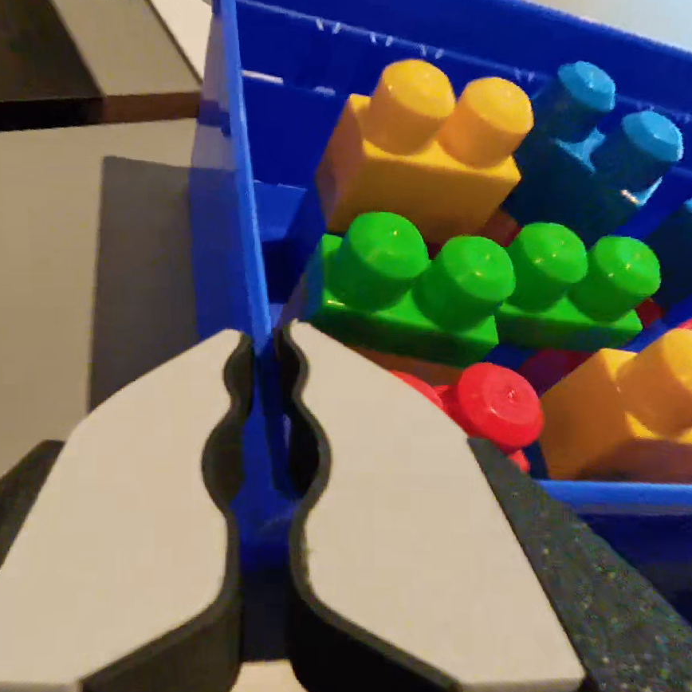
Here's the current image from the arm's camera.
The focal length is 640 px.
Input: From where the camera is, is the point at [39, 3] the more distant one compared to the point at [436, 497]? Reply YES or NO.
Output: YES
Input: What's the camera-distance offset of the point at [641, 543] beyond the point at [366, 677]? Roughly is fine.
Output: 6 inches
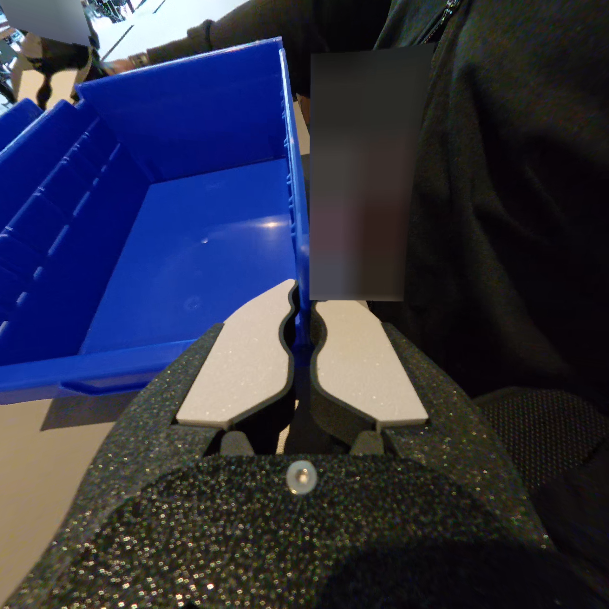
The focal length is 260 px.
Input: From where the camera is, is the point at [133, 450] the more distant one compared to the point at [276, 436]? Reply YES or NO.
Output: NO
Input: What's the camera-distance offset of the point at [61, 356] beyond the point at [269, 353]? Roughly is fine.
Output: 4 inches
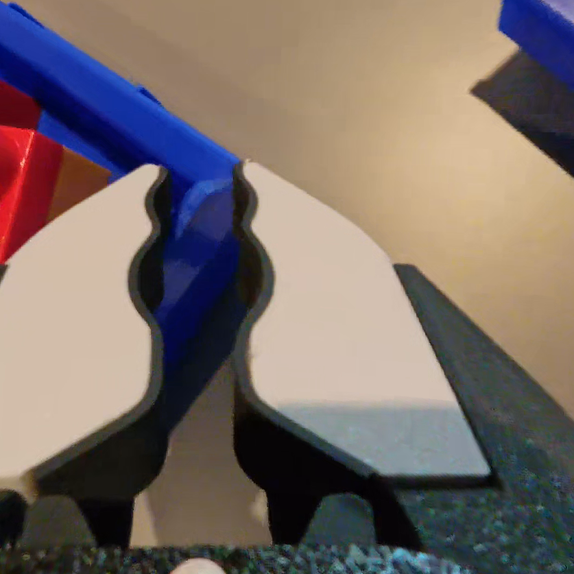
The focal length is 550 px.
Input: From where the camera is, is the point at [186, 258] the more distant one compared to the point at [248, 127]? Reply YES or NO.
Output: NO
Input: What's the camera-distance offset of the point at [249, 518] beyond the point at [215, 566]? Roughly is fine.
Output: 7 inches
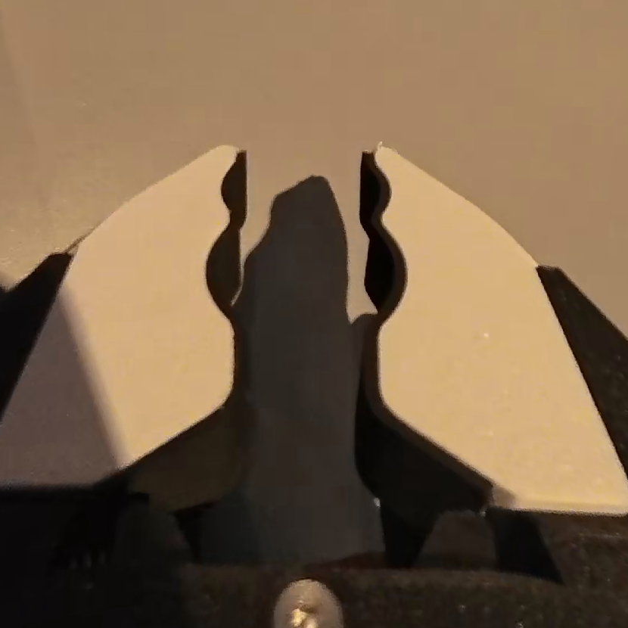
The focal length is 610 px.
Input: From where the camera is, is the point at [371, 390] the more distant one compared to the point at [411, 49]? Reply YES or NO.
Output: NO
